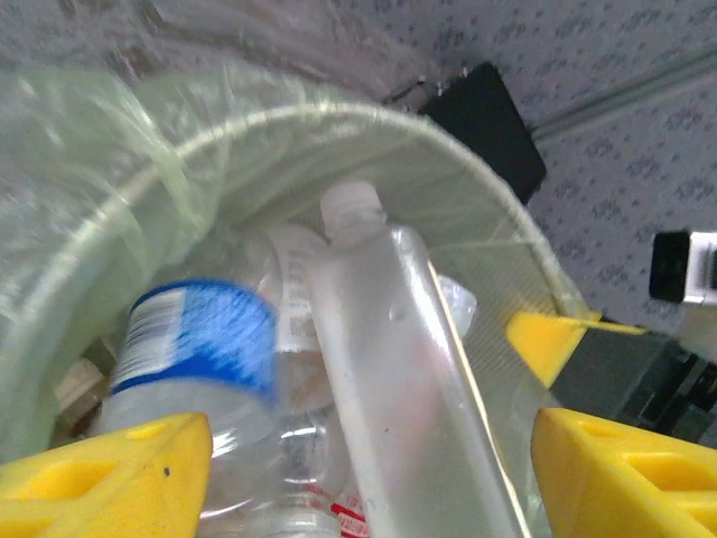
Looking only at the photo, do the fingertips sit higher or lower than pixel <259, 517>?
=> The fingertips are higher in the photo.
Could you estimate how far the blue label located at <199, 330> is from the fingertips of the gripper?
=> About 9.1 cm straight-line.
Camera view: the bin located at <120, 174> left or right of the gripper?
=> The answer is left.
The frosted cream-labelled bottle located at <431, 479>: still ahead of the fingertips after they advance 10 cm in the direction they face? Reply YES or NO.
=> NO
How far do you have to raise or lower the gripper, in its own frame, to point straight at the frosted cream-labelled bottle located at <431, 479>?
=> The gripper should go 7.2 cm down.
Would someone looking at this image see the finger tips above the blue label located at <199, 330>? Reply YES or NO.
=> NO.
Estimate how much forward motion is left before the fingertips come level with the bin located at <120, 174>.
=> 3.7 cm more.
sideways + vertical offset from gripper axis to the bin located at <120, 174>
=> It's 6.2 cm left and 4.7 cm up.
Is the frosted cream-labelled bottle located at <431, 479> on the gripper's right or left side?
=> Right, as far as I can tell.
